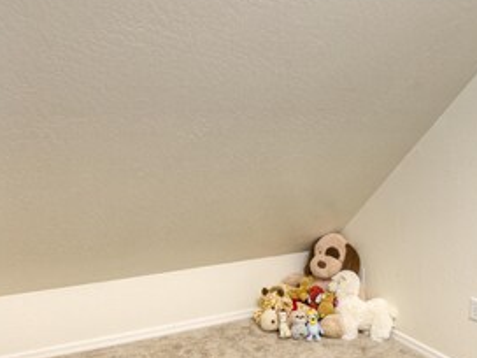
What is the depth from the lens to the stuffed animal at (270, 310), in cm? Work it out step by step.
Opposite edges: (281, 283), (281, 337)
Actual span across the line of sight ≈ 30.1 cm
Span in pixels = 337 − 283 = 54 px
Focal length ≈ 570 px
Depth = focal length × actual span / span in pixels = 570 × 30.1 / 54 = 317.7 cm
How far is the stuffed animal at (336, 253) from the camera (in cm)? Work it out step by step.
Opposite edges: (306, 260), (361, 260)
Actual span across the line of sight ≈ 31.5 cm
Span in pixels = 361 − 306 = 55 px
Depth = focal length × actual span / span in pixels = 570 × 31.5 / 55 = 326.5 cm
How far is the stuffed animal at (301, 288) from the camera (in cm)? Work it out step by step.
Opposite edges: (282, 282), (316, 282)
Actual span across the line of sight ≈ 19.6 cm
Span in pixels = 316 − 282 = 34 px
Depth = focal length × actual span / span in pixels = 570 × 19.6 / 34 = 328.6 cm
